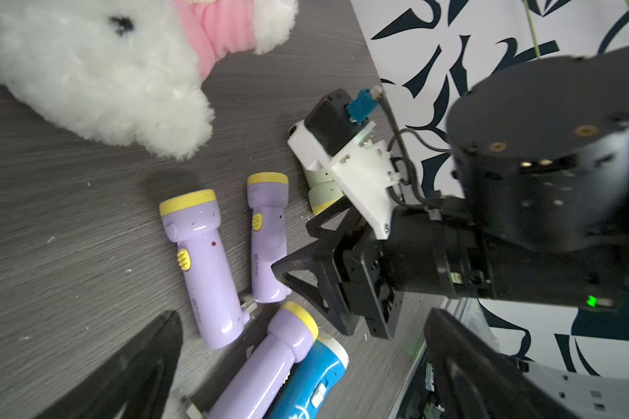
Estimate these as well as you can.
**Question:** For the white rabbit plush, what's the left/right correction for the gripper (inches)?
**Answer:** 4.4 inches to the left

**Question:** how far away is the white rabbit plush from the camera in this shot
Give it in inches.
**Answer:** 5.8 inches

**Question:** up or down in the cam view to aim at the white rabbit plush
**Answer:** Up

